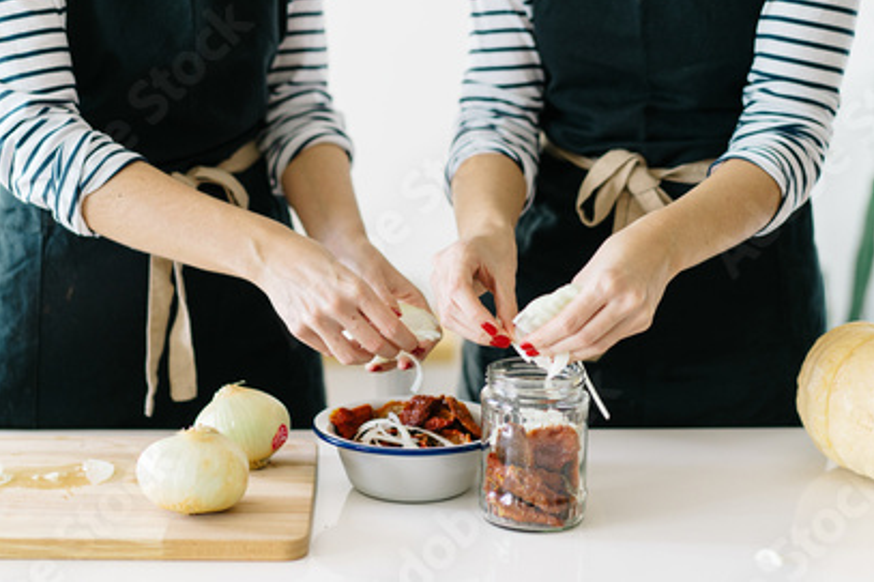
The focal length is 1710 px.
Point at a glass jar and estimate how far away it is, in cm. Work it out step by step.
Position in the image: (533, 447)
Opposite edges: (533, 364), (535, 529)
Apparent size = √((535 - 533)² + (529 - 364)²) = 165 px
Real size ≈ 13.0 cm
Distance from the camera = focal length · real size / apparent size = 1710 · 13.0 / 165 = 134.7 cm
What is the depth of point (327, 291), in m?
1.443
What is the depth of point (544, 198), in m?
1.781
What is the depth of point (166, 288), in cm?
166.3
